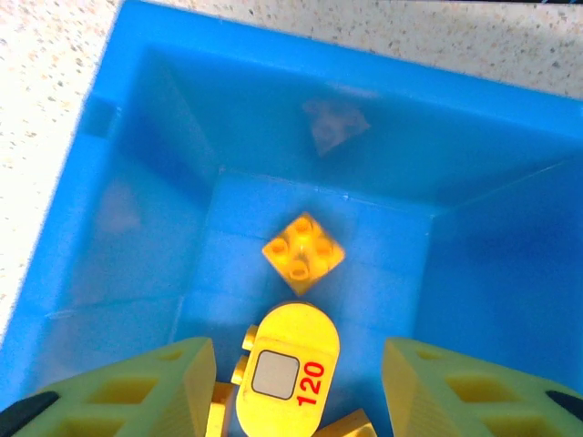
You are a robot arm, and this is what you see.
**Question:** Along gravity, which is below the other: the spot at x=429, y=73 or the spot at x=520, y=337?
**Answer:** spot at x=520, y=337

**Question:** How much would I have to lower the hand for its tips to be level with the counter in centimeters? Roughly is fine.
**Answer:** 11

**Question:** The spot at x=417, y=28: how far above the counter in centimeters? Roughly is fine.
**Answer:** 0

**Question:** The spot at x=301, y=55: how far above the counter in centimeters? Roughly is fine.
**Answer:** 11

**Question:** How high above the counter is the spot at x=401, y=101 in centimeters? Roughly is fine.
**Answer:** 11

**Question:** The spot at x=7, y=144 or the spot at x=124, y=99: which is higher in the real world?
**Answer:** spot at x=124, y=99

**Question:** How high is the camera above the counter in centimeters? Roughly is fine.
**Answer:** 20

